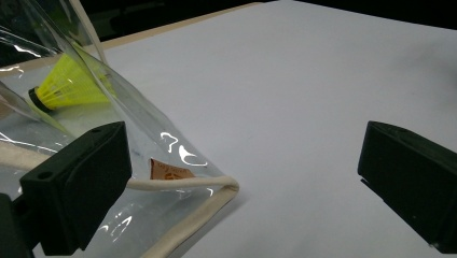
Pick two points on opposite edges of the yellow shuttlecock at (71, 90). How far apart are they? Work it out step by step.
Physical size ≈ 4.9 cm
Endpoints: (52, 110), (87, 75)
Apparent size = √((87 - 52)² + (110 - 75)²) = 49 px
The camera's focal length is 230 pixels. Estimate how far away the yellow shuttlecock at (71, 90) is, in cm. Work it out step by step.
Distance from the camera = focal length · physical size / apparent size = 230 · 4.9 / 49 = 23.0 cm
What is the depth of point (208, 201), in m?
0.146
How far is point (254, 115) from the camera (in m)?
0.231
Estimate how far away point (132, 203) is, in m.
0.155
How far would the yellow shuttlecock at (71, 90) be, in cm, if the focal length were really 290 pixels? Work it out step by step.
Distance from the camera = focal length · physical size / apparent size = 290 · 4.9 / 49 = 29.0 cm
